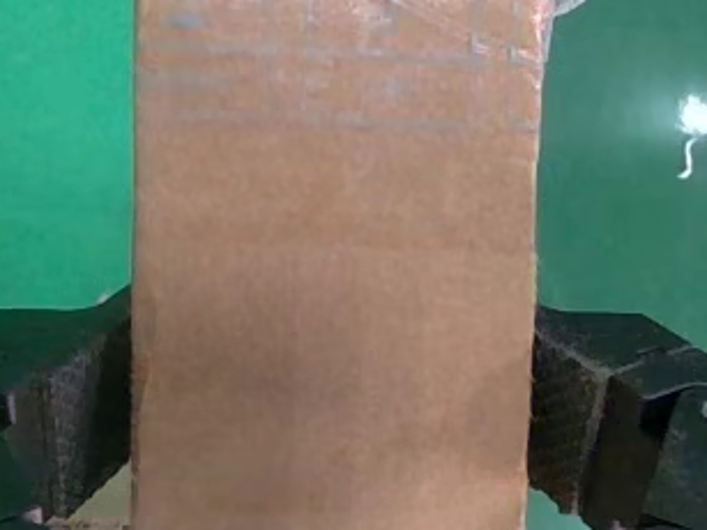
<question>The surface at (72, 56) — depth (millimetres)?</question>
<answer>551mm</answer>
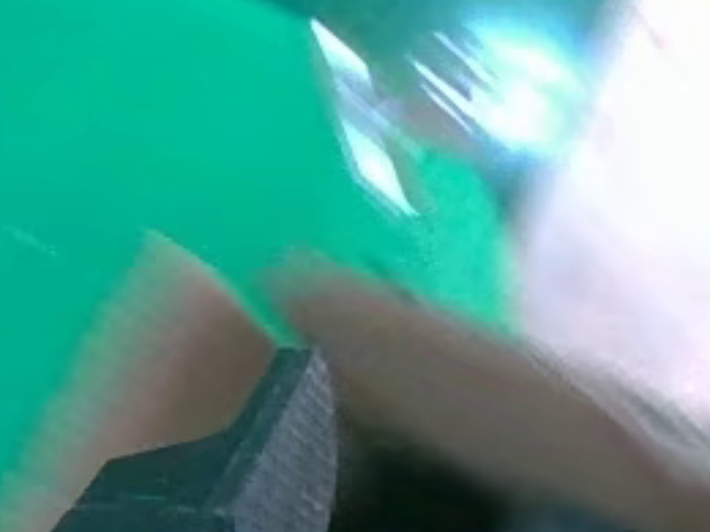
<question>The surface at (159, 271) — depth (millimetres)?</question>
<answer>502mm</answer>
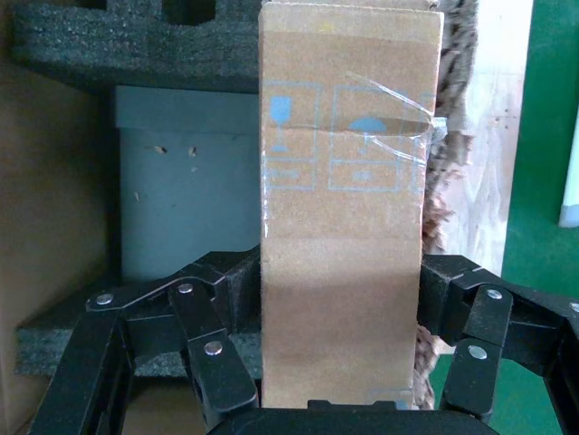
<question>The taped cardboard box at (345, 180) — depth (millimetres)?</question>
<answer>121mm</answer>
